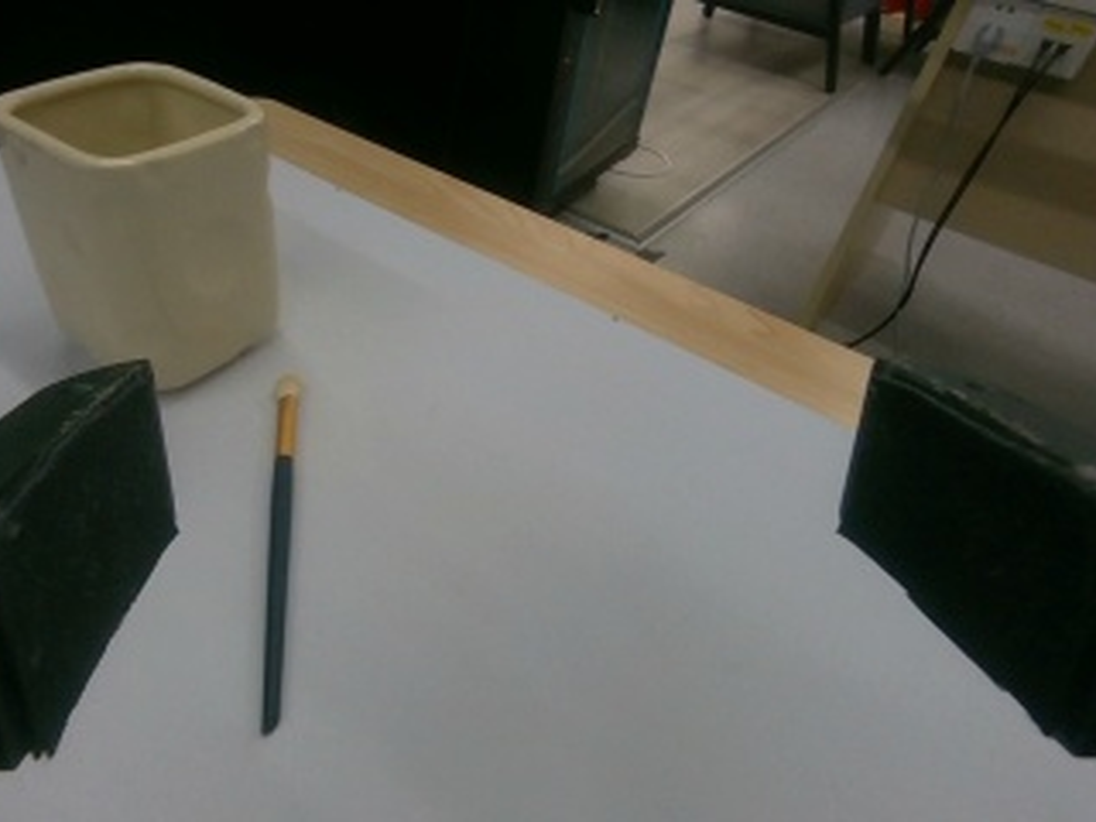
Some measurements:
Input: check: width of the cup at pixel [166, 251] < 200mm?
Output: Yep.
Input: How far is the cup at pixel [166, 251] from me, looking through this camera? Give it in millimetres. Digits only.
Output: 276
